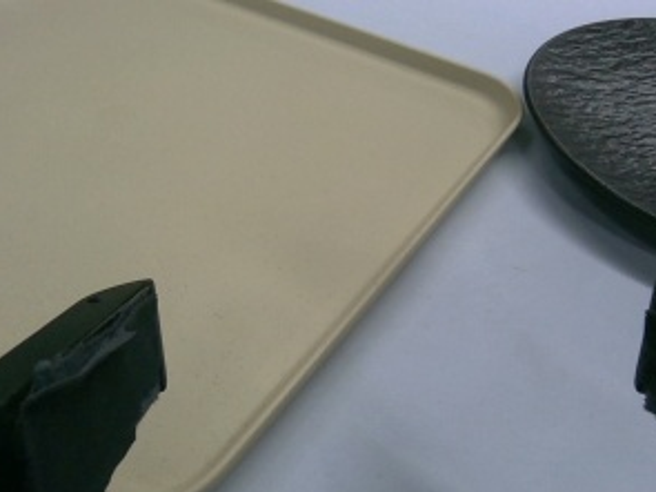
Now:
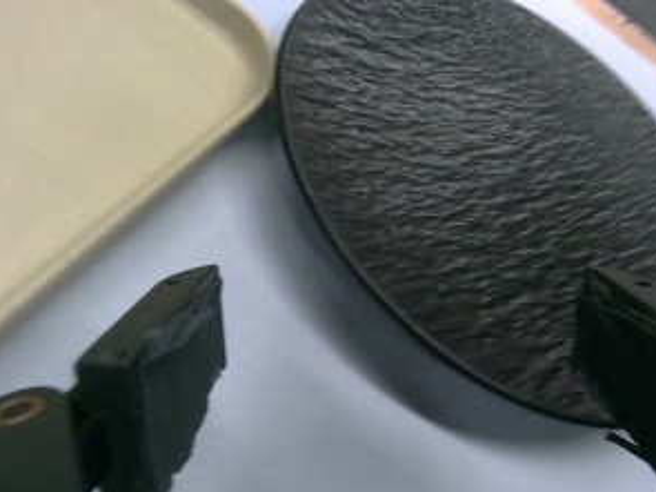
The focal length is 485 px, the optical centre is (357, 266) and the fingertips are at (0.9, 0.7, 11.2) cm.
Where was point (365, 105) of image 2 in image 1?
[589, 114]
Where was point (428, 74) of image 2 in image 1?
[630, 87]
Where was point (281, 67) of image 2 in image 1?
[529, 96]
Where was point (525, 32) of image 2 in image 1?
out of view
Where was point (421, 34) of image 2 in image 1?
[617, 62]
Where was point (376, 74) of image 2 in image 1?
[591, 94]
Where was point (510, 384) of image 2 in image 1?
out of view
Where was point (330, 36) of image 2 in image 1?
[552, 76]
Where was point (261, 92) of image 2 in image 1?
[516, 117]
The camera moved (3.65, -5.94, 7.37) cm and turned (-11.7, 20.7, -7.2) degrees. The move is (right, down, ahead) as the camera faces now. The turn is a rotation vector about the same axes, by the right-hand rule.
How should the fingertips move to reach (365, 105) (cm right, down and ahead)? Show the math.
In image 1: (589, 114)
Lens distortion: small
Corrected for the turn = (589, 114) rotated by (11.7, -20.7, 7.2) degrees = (430, 39)
Disparity in y = 39 - 105 = -66 px
Pixels from centre = 39 - 266 = -227 px
Depth = (focal length * move down - pixels from centre * move ahead) / disparity = (485 * (-5.94) - (-227) * 7.37) / (-66) = (-2880.9 - (-1672.99)) / (-66) = -1207.91 / (-66) = 18.3 cm
Right of the camera = (x - centre x) * depth / focal length = (365 - 357) * 18.3 / 485 = 0.3 cm
Down from the camera = (y - centre y) * depth / focal length = (105 - 266) * 18.3 / 485 = -6.1 cm
Offset = (right, down, depth) - fingertips = (0.3, -6.1, 18.3) - (0.9, 0.7, 11.2) = (-0.6, -6.8, 7.1) cm
If I closed now, would that point be between the fingertips? no
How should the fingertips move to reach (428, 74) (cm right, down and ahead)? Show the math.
In image 1: (630, 87)
Lens distortion: small
Corrected for the turn = (630, 87) rotated by (11.7, -20.7, 7.2) degrees = (469, 22)
Disparity in y = 22 - 74 = -52 px
Pixels from centre = 22 - 266 = -244 px
Depth = (focal length * move down - pixels from centre * move ahead) / disparity = (485 * (-5.94) - (-244) * 7.37) / (-52) = (-2880.9 - (-1798.28)) / (-52) = -1082.62 / (-52) = 20.8 cm
Right of the camera = (x - centre x) * depth / focal length = (428 - 357) * 20.8 / 485 = 3.0 cm
Down from the camera = (y - centre y) * depth / focal length = (74 - 266) * 20.8 / 485 = -8.2 cm
Offset = (right, down, depth) - fingertips = (3.0, -8.2, 20.8) - (0.9, 0.7, 11.2) = (2.1, -8.9, 9.6) cm
If I closed now, would that point be between the fingertips? no
